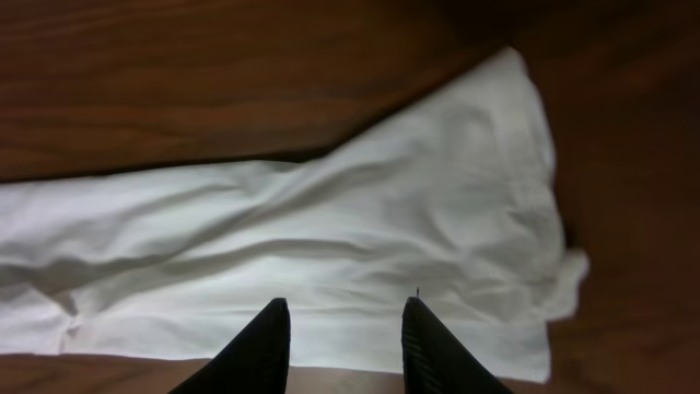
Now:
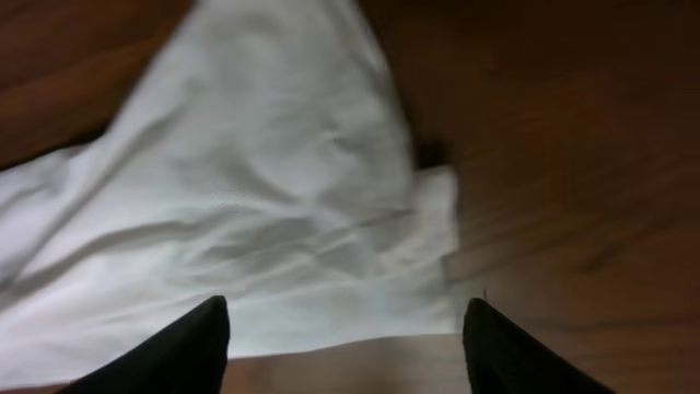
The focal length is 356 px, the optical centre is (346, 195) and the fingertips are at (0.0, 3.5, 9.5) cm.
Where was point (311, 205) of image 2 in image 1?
[465, 255]
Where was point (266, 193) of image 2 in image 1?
[437, 238]
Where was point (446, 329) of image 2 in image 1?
[539, 378]
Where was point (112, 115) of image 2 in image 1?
[330, 148]
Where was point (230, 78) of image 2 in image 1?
[444, 149]
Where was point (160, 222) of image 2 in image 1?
[334, 240]
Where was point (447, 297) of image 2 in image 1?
[547, 351]
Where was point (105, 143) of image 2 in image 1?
[313, 168]
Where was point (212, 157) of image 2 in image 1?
[407, 202]
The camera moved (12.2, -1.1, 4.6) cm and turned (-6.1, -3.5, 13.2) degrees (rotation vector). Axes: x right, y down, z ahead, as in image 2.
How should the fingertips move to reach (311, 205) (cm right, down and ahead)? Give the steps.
Match in image 1: (465, 255)
Lens distortion: small
With the camera's turn undone = (465, 255) rotated by (6.1, 3.5, -13.2) degrees = (495, 186)
Parallax in x = 495 - 311 = 184 px
Pixels from centre = 495 - 346 = 149 px
Depth = (focal length * move right - pixels from centre * move ahead) / parallax = (356 * 12.2 - 149 * 4.6) / 184 = (4343.2 - 685.4) / 184 = 3657.8 / 184 = 19.9 cm
Right of the camera = (x - centre x) * depth / focal length = (311 - 346) * 19.9 / 356 = -2.0 cm
Down from the camera = (y - centre y) * depth / focal length = (205 - 195) * 19.9 / 356 = 0.6 cm
Offset = (right, down, depth) - fingertips = (-2.0, 0.6, 19.9) - (0.0, 3.5, 9.5) = (-2.0, -2.9, 10.4) cm
Between the fingers? no
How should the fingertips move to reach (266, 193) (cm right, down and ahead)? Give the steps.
Match in image 1: (437, 238)
Lens distortion: small
With the camera's turn undone = (437, 238) rotated by (6.1, 3.5, -13.2) degrees = (463, 176)
Parallax in x = 463 - 266 = 197 px
Pixels from centre = 463 - 346 = 117 px
Depth = (focal length * move right - pixels from centre * move ahead) / parallax = (356 * 12.2 - 117 * 4.6) / 197 = (4343.2 - 538.2) / 197 = 3805 / 197 = 19.3 cm
Right of the camera = (x - centre x) * depth / focal length = (266 - 346) * 19.3 / 356 = -4.3 cm
Down from the camera = (y - centre y) * depth / focal length = (193 - 195) * 19.3 / 356 = -0.1 cm
Offset = (right, down, depth) - fingertips = (-4.3, -0.1, 19.3) - (0.0, 3.5, 9.5) = (-4.3, -3.6, 9.8) cm
Between the fingers? no
